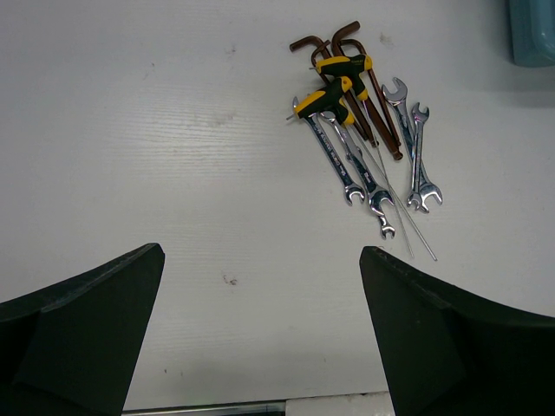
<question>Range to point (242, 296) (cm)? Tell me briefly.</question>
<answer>Point (242, 296) is at a depth of 38.6 centimetres.</answer>
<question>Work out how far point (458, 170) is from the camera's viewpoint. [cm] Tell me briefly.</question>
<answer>The distance between the lens and point (458, 170) is 42.5 centimetres.</answer>
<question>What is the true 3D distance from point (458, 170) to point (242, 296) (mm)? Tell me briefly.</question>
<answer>The estimated distance from point (242, 296) to point (458, 170) is 310 millimetres.</answer>
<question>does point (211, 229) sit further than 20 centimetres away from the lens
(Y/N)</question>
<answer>Y</answer>
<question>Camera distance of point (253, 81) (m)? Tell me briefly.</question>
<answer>From the lens, point (253, 81) is about 0.400 metres away.</answer>
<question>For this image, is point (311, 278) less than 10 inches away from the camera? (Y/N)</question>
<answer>N</answer>
